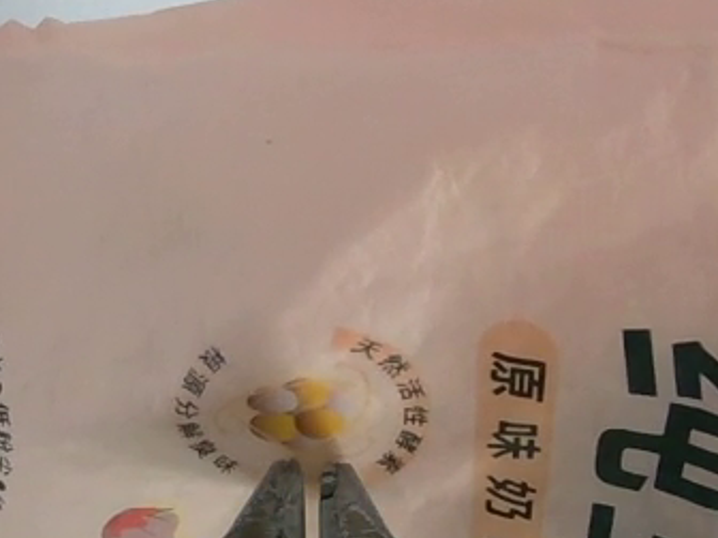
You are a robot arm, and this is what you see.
Estimate the camera's range to point (268, 52). Answer in inches. Reply in plain English.
The camera sees point (268, 52) at a depth of 5.0 inches.
From the camera, how far is point (672, 137)? Answer in inches. Reply in plain English.
The range from the camera to point (672, 137) is 4.4 inches.
What's the depth to point (80, 534)? Answer in inches. Reply in plain English.
The distance from the camera to point (80, 534) comes out to 6.3 inches.
How far does the camera sit from point (189, 359)? Answer in inches. Reply in plain English.
Seen from the camera, point (189, 359) lies at a depth of 5.4 inches.
I'd like the distance from the camera to point (317, 393). Answer in inches. Reply in plain English.
Point (317, 393) is at a depth of 5.2 inches.
How far is point (150, 381) from me, looking through this camera? Answer in inches. Reply in plain English.
The camera is separated from point (150, 381) by 5.5 inches.
